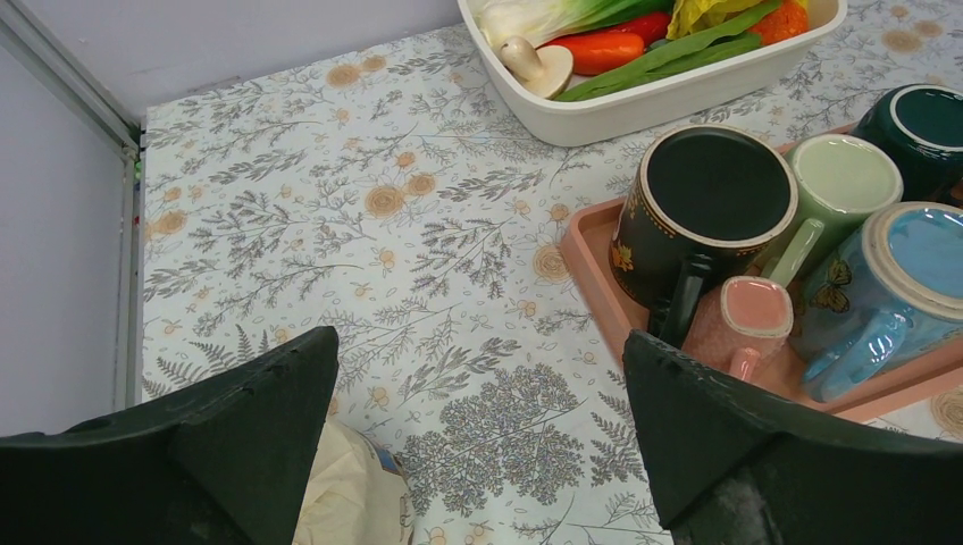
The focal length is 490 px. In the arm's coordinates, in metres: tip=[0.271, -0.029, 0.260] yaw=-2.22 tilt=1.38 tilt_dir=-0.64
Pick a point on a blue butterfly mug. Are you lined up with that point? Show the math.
Blue butterfly mug: at (880, 305)
Going straight down, the gripper lands at: (503, 464)
Error right in the image ≈ 0.230 m
Error up in the image ≈ 0.069 m
Image right, in the arm's axes = (cos(yaw), sin(yaw)) = (cos(-2.22), sin(-2.22)) = (-0.605, -0.797)
Image up, in the arm's axes = (-sin(yaw), cos(yaw)) = (0.797, -0.605)
Move = error right × image right + error up × image up = 0.230 × (-0.605, -0.797) + 0.069 × (0.797, -0.605) = (-0.084, -0.225) m
Target = tip + move = (0.271, -0.029) + (-0.084, -0.225) = (0.187, -0.254) m
Distance to move = √((-0.084)² + (-0.225)²) = 0.240 m
Lined up (within 0.02 m)? 0.240 ≥ 0.02, so no
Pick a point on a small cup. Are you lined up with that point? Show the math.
Small cup: at (847, 175)
Going straight down, the gripper lands at: (503, 464)
Error right in the image ≈ 0.254 m
Error up in the image ≈ 0.176 m
Image right, in the arm's axes = (cos(yaw), sin(yaw)) = (cos(-2.22), sin(-2.22)) = (-0.605, -0.797)
Image up, in the arm's axes = (-sin(yaw), cos(yaw)) = (0.797, -0.605)
Move = error right × image right + error up × image up = 0.254 × (-0.605, -0.797) + 0.176 × (0.797, -0.605) = (-0.013, -0.309) m
Target = tip + move = (0.271, -0.029) + (-0.013, -0.309) = (0.258, -0.338) m
Distance to move = √((-0.013)² + (-0.309)²) = 0.309 m
Lined up (within 0.02 m)? 0.309 ≥ 0.02, so no
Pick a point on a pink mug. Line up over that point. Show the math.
Pink mug: at (740, 329)
Going straight down, the gripper lands at: (503, 464)
Error right in the image ≈ 0.150 m
Error up in the image ≈ 0.060 m
Image right, in the arm's axes = (cos(yaw), sin(yaw)) = (cos(-2.22), sin(-2.22)) = (-0.605, -0.797)
Image up, in the arm's axes = (-sin(yaw), cos(yaw)) = (0.797, -0.605)
Move = error right × image right + error up × image up = 0.150 × (-0.605, -0.797) + 0.060 × (0.797, -0.605) = (-0.043, -0.156) m
Target = tip + move = (0.271, -0.029) + (-0.043, -0.156) = (0.228, -0.185) m
Distance to move = √((-0.043)² + (-0.156)²) = 0.162 m
Lined up before the move (within 0.02 m)? 0.162 ≥ 0.02, so no
